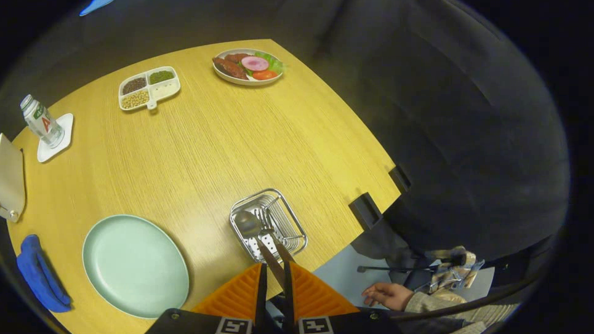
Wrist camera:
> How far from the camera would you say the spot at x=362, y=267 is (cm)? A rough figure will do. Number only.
125
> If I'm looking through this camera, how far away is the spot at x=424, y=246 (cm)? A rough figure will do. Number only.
88
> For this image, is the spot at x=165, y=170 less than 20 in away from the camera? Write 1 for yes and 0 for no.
1
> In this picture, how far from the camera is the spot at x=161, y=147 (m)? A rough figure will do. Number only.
0.32
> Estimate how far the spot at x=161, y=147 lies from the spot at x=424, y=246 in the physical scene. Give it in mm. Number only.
1285
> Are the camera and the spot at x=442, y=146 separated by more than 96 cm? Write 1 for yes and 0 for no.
0
